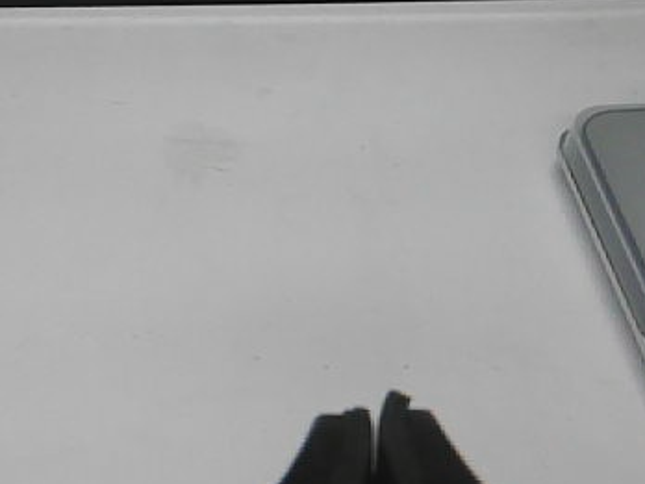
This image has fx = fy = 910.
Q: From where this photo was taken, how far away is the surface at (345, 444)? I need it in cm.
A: It's roughly 11.1 centimetres from the lens.
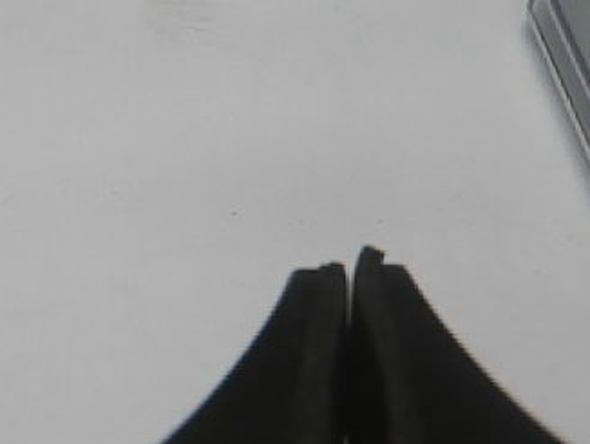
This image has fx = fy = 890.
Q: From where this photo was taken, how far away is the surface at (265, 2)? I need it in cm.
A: It's roughly 48.4 centimetres from the lens.
